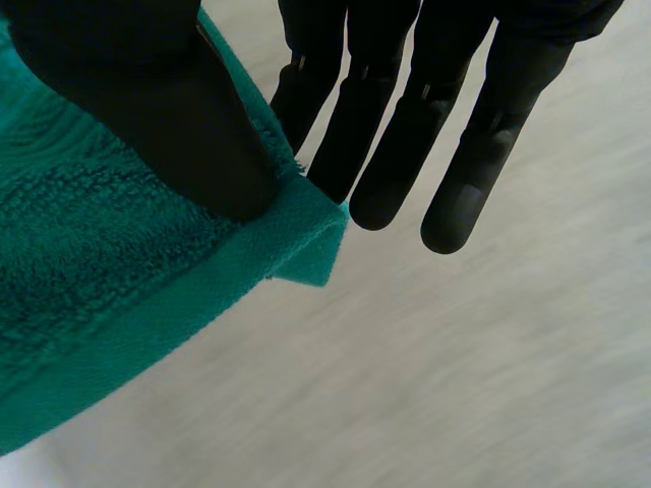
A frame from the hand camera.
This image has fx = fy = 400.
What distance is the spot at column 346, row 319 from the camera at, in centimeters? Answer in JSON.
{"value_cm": 50.5}
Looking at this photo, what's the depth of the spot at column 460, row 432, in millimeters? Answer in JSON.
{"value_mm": 495}
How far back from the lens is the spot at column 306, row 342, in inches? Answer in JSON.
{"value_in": 19.5}
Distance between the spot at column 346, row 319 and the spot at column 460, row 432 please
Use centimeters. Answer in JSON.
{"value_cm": 19.9}
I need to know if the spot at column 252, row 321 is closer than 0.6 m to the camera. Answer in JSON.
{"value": true}
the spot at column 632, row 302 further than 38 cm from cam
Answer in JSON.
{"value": true}
